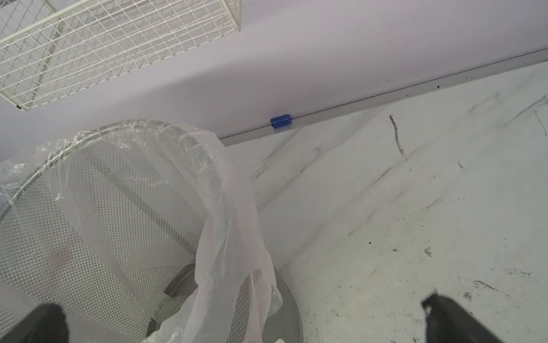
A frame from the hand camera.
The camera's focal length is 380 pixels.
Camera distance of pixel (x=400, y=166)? Somewhere near 55.9 cm.
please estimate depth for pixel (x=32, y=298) Its depth is about 39.4 cm.
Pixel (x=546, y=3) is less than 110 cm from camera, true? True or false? True.
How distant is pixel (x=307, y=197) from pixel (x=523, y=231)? Just about 25.8 cm.
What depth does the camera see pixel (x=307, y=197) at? The camera is 58.3 cm from pixel (x=307, y=197).
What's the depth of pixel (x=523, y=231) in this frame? That's 47.5 cm.
